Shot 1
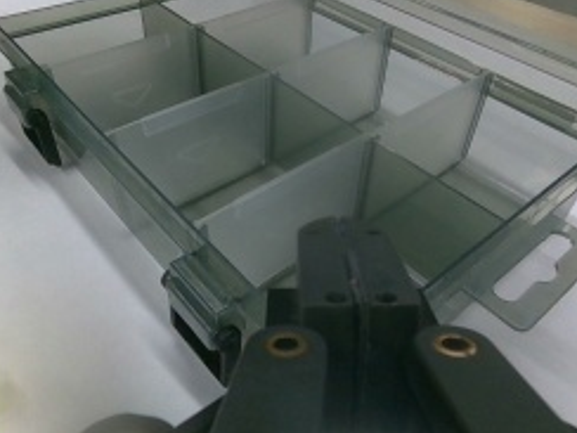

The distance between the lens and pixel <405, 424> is 7.6 centimetres.
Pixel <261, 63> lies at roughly 23.5 centimetres from the camera.
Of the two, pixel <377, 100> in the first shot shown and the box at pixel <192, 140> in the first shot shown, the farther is pixel <377, 100> in the first shot shown.
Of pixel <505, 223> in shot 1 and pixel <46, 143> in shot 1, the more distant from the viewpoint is pixel <46, 143> in shot 1.
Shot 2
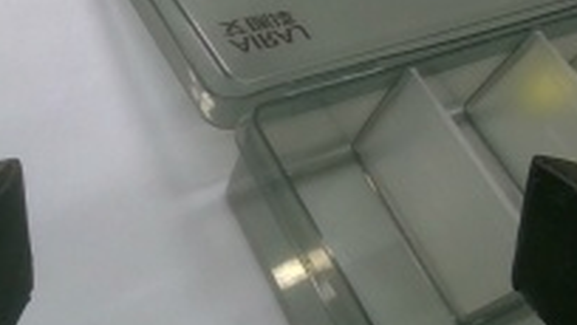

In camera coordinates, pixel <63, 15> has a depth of 19.2 centimetres.
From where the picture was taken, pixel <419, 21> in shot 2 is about 24.0 centimetres away.
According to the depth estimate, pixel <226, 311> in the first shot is 11.5 centimetres from the camera.
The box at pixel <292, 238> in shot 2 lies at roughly 13.8 centimetres from the camera.
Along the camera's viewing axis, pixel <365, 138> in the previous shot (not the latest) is 15.3 centimetres out.
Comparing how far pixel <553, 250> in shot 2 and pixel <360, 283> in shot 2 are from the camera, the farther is pixel <360, 283> in shot 2.
